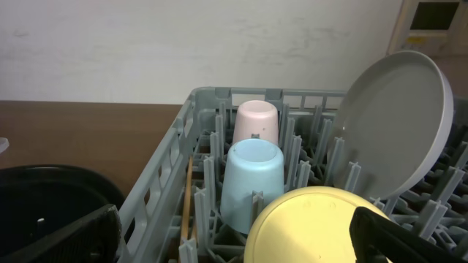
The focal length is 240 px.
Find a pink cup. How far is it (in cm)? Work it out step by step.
Location: (256, 120)
Edges: (235, 121), (278, 123)
Size in pixels = sqrt((278 - 235)^2 + (123 - 121)^2) = 43 px
Actual size ≈ 6.1 cm
Distance = focal length * actual size / size in pixels = 240 * 6.1 / 43 = 34.0 cm
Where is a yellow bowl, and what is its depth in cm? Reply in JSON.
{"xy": [314, 226], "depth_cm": 18.2}
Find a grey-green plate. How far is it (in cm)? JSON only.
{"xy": [395, 120], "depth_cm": 27.7}
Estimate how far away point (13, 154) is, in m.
0.43
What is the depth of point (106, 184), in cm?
34.1
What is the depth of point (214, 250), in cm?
25.1
